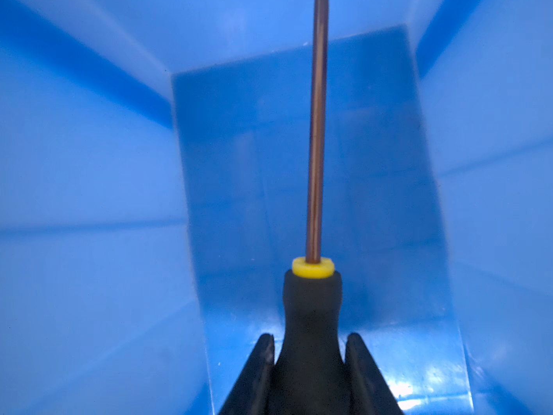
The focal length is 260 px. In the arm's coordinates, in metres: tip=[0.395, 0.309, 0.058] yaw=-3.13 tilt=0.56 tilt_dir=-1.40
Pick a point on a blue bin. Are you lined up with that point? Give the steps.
Blue bin: pixel (442, 192)
Where the gripper would land: (312, 338)
Offset right in the image ≈ 0.058 m
Offset up in the image ≈ 0.050 m
Image right, in the arm's axes = (cos(yaw), sin(yaw)) = (cos(-3.13), sin(-3.13)) = (-1.000, -0.012)
Image up, in the arm's axes = (-sin(yaw), cos(yaw)) = (0.012, -1.000)
Move = offset right × image right + offset up × image up = 0.058 × (-1.000, -0.012) + 0.050 × (0.012, -1.000) = (-0.057, -0.051) m
Target = tip + move = (0.395, 0.309) + (-0.057, -0.051) = (0.338, 0.258) m
Distance to move = √((-0.057)² + (-0.051)²) = 0.076 m
Lined up (within 0.02 m)? 0.076 ≥ 0.02, so no
